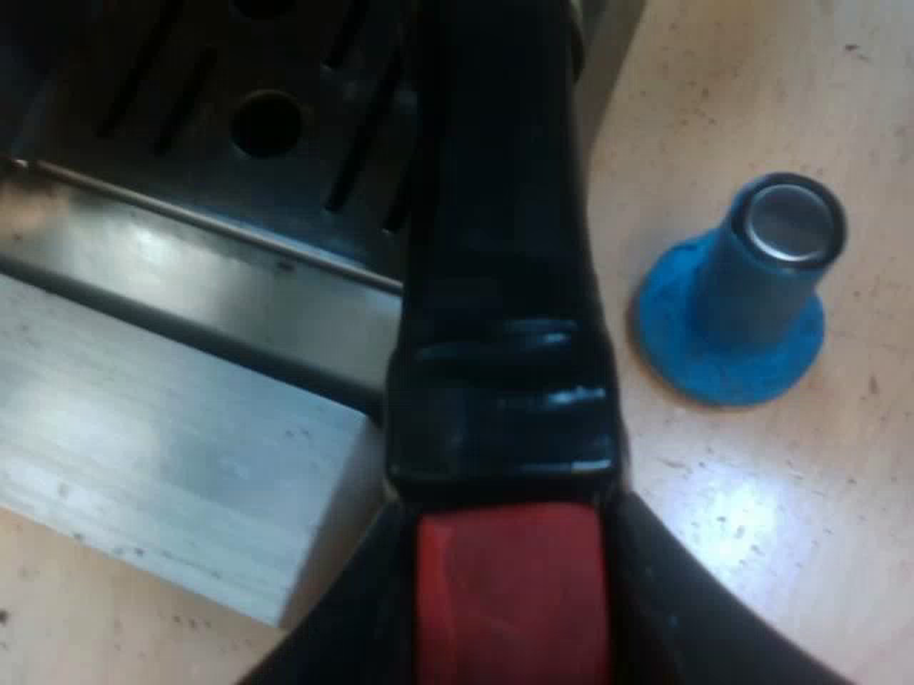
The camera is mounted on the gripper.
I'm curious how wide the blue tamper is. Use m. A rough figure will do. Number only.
0.04
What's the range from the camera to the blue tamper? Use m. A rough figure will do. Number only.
0.21
